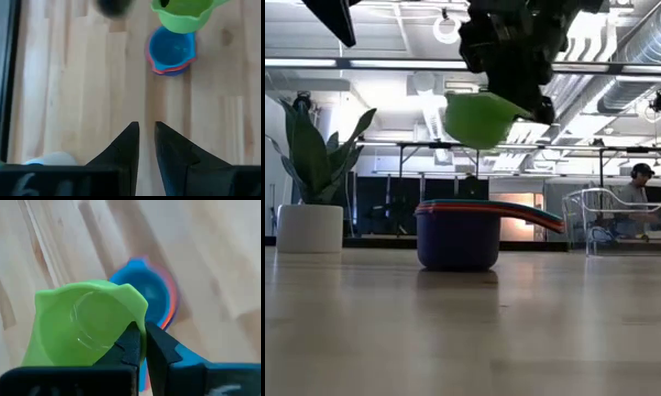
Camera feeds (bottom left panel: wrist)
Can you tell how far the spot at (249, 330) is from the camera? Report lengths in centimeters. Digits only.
21.6

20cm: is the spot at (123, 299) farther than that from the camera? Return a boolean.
false

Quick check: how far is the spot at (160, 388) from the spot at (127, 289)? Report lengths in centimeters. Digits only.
5.0

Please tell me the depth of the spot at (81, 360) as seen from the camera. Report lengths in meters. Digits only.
0.118

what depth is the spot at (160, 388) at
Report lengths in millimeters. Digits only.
70

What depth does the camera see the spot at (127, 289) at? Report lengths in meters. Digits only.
0.096

